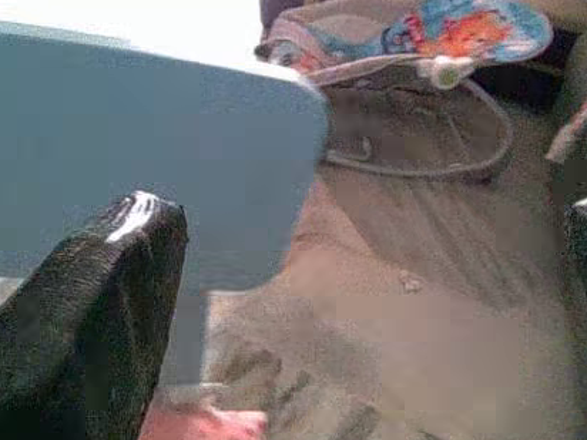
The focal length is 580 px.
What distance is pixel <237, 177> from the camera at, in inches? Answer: 16.1
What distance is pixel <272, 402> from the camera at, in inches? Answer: 35.8
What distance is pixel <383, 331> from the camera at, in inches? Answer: 40.1
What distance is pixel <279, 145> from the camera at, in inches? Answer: 15.6
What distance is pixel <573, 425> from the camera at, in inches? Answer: 36.9
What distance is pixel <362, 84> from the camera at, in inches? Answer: 49.8
